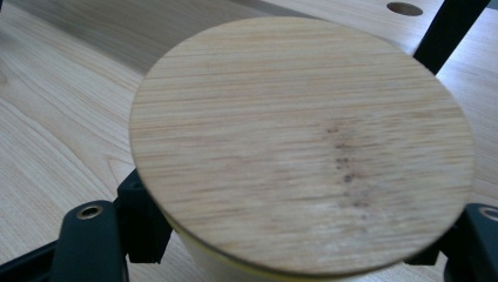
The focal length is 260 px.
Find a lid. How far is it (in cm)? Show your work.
Position in the image: (300, 141)
Endpoints: (132, 149), (472, 149)
Apparent span = 472 - 132 = 340 px
Real span ≈ 5.9 cm
Depth = focal length · real span / apparent span = 260 · 5.9 / 340 = 4.5 cm
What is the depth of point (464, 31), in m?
0.137
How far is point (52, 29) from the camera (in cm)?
28.7
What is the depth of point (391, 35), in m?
0.311
